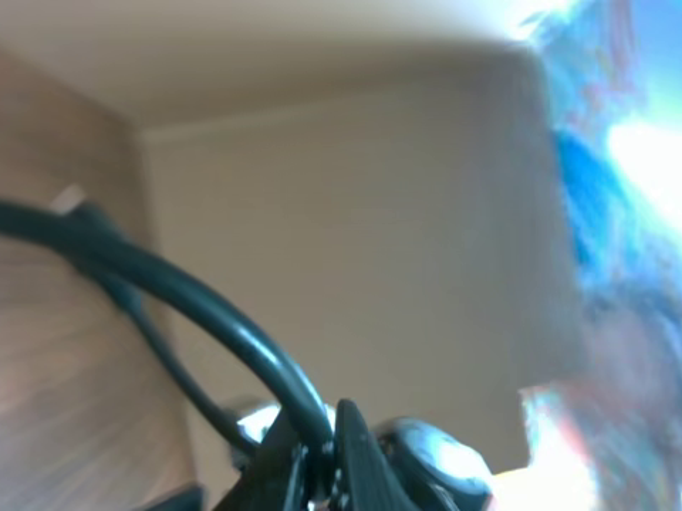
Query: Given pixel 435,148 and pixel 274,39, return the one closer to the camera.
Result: Pixel 274,39
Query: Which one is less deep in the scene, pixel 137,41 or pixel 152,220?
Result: Pixel 137,41
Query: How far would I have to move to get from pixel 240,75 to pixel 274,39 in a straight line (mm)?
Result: 110mm
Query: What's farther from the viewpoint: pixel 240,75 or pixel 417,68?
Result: Pixel 417,68
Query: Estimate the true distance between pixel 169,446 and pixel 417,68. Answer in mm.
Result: 807mm
